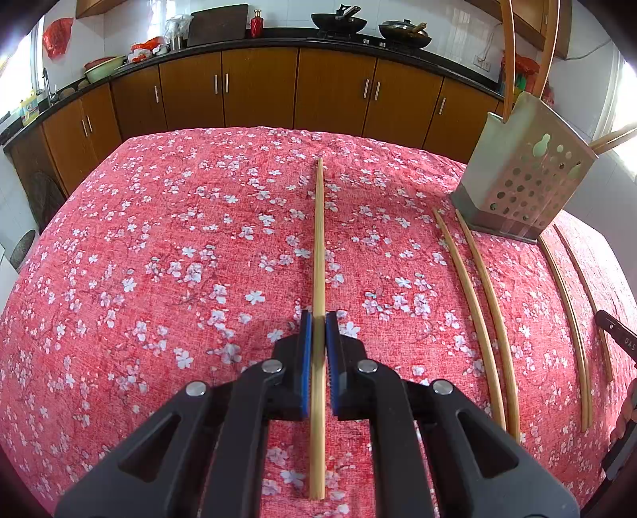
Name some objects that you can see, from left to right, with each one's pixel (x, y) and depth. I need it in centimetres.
wooden cabinet: [192, 86], 91.3 cm
wooden cabinet: [259, 83], 96.0 cm
wooden cabinet: [334, 91], 101.2 cm
wooden cabinet: [403, 98], 102.2 cm
wooden cabinet: [459, 118], 106.3 cm

